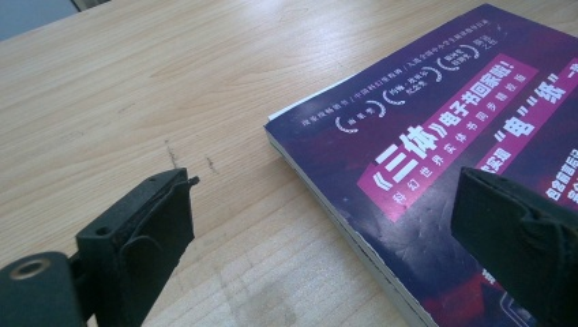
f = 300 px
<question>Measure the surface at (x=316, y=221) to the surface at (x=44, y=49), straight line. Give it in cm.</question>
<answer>33.5cm</answer>
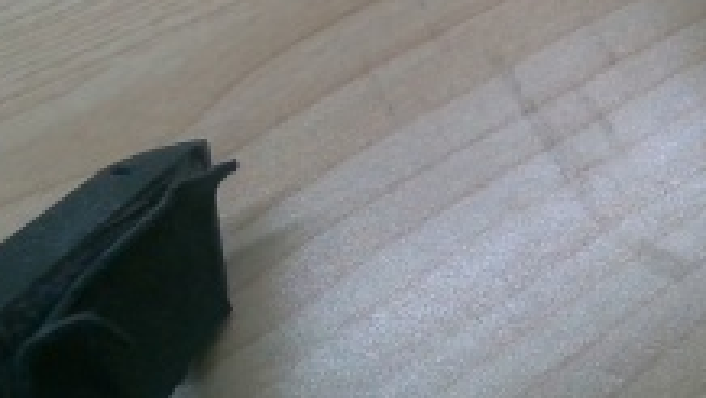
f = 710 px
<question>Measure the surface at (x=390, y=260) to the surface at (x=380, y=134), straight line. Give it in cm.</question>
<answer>2.0cm</answer>
